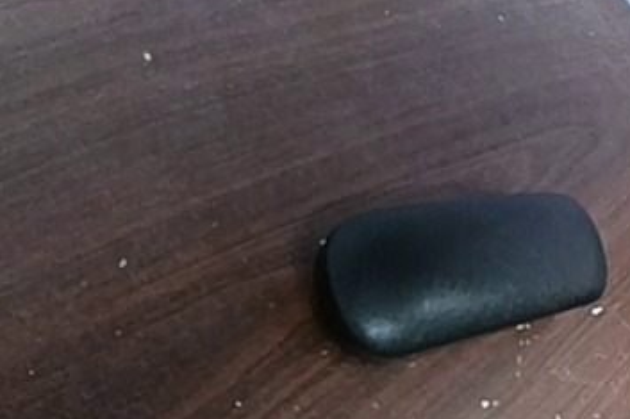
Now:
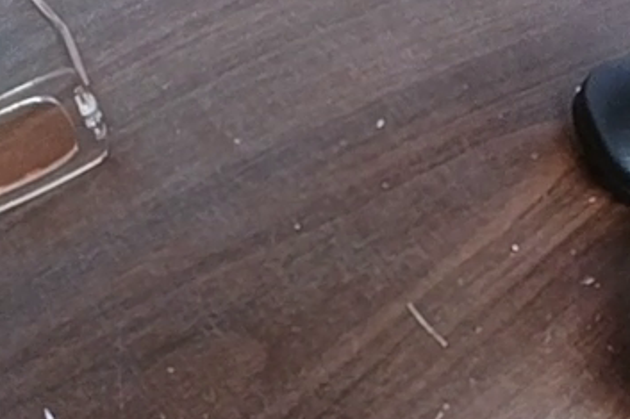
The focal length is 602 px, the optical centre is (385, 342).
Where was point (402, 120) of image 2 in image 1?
[145, 260]
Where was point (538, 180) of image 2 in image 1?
[271, 332]
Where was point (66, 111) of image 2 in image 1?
out of view
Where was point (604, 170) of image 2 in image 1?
[335, 327]
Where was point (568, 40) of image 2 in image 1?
[333, 172]
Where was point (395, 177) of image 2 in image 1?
[129, 324]
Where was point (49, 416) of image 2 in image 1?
out of view
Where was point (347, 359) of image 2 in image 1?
out of view
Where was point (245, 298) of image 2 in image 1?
out of view
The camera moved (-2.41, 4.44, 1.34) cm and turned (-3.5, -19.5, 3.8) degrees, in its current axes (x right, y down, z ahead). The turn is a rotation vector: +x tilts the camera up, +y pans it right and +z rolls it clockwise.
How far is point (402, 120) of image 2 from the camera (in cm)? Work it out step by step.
Same point in image 1: (145, 260)
Lens distortion: too large to triangulate
Depth ≈ 22.4 cm
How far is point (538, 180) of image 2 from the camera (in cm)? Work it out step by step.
Same point in image 1: (271, 332)
Lens distortion: too large to triangulate
Depth ≈ 22.3 cm
